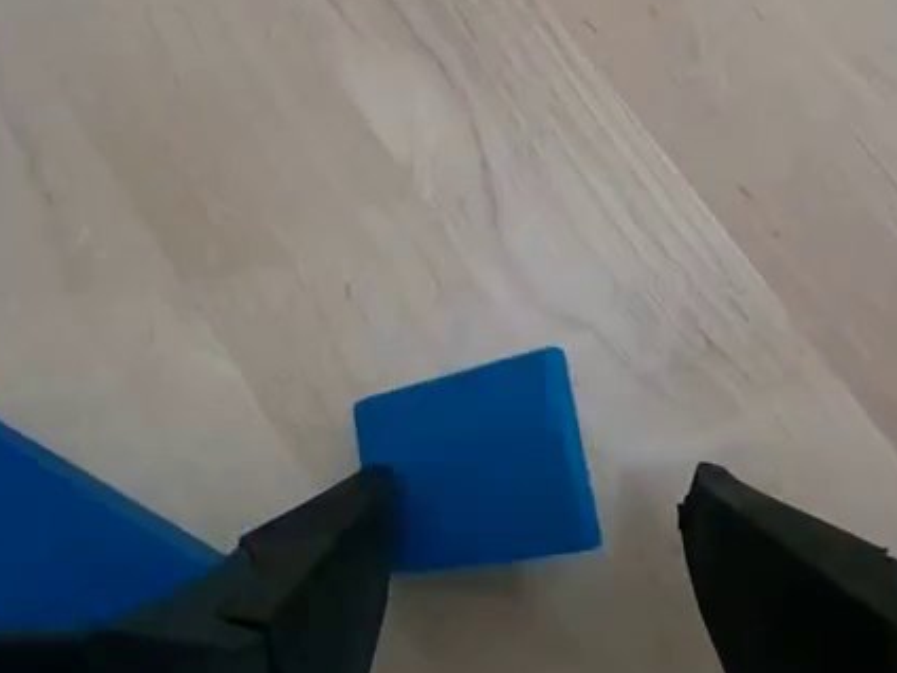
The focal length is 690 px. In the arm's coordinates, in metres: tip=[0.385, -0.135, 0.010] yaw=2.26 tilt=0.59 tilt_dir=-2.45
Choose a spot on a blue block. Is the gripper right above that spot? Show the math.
Blue block: pixel (474, 434)
Going straight down, the gripper lands at: (548, 490)
Offset right in the image ≈ -0.011 m
Offset up in the image ≈ 0.008 m
Image right, in the arm's axes = (cos(yaw), sin(yaw)) = (cos(2.26), sin(2.26)) = (-0.636, 0.772)
Image up, in the arm's axes = (-sin(yaw), cos(yaw)) = (-0.772, -0.636)
Move = offset right * image right + offset up * image up = -0.011 * (-0.636, 0.772) + 0.008 * (-0.772, -0.636) = (0.001, -0.014) m
Goal = tip + move = (0.385, -0.135) + (0.001, -0.014) = (0.386, -0.149) m
Distance to move = sqrt(0.001^2 + (-0.014)^2) = 0.014 m
Lined up (within 0.02 m)? 0.014 < 0.02, so yes
